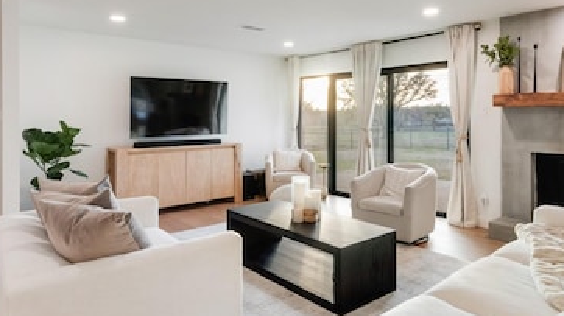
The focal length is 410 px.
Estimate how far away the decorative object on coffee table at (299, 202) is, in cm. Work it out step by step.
Endpoints: (300, 175), (300, 222)
Actual size ≈ 36.8 cm
Size in the image = 222 − 175 = 47 px
Distance from the camera = focal length × actual size / size in the image = 410 × 36.8 / 47 = 321.0 cm
